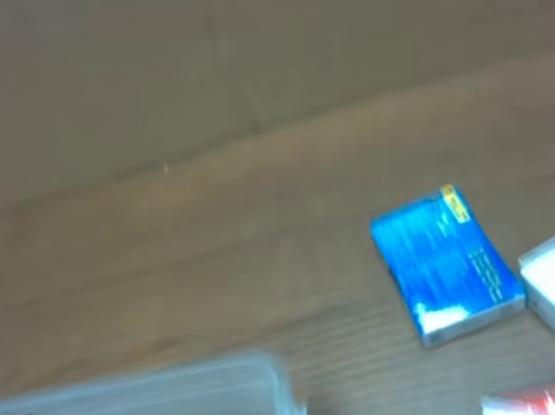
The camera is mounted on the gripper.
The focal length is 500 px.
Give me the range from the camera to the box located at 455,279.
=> about 38.8 cm
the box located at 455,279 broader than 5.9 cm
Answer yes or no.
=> yes
